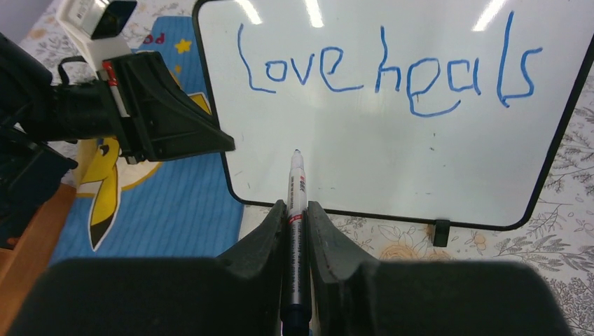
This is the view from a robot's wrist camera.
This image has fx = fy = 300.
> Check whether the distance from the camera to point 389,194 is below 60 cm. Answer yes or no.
yes
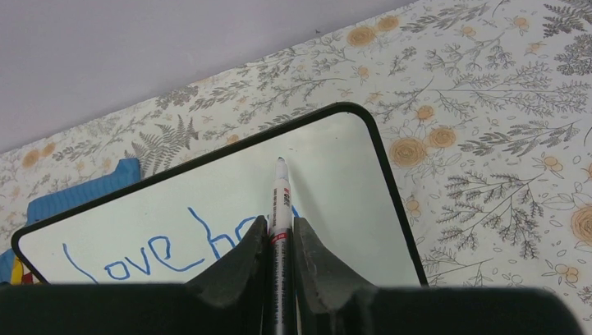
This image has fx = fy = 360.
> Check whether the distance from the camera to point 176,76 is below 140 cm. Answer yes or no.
yes
